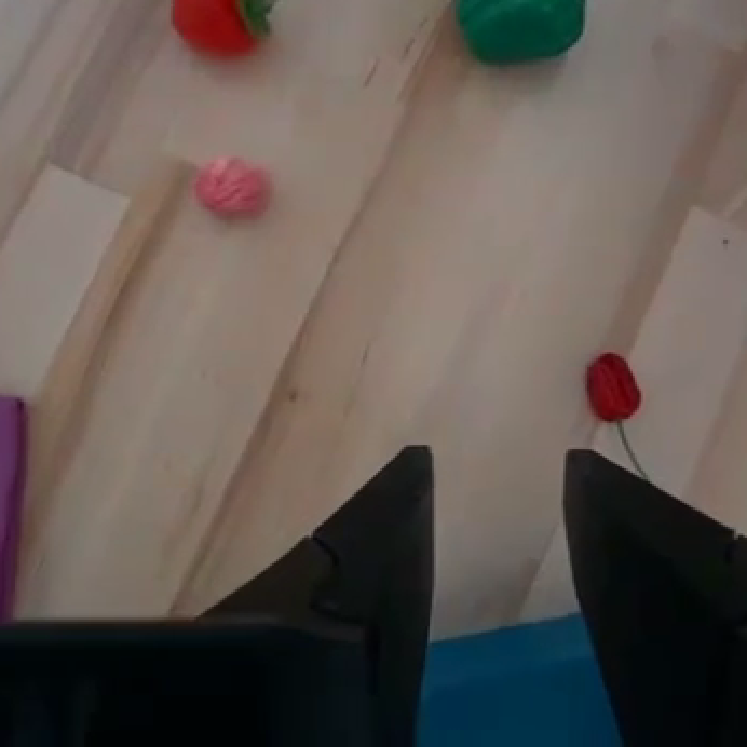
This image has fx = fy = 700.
(1) Teleop check — nudging the hand 0.13 metres forward, would it still be short of the small pink ball at pixel <236, 182>? Reply YES or NO.
Solution: YES.
(2) How far should you strafe to line up with the small pink ball at pixel <236, 182>? Use metres.
Solution: About 0.096 metres to the left, I think.
(3) how much do we translate the arm in the plane perpendicular to the gripper's axis to target the green toy at pixel <519, 5>
Use metres.
Solution: Adjust 0.025 metres to the right and 0.098 metres up.
(4) what's the forward distance to the green toy at pixel <519, 5> from the fingertips along the tool axis
Use metres.
Solution: 0.230 metres in the pointing direction.
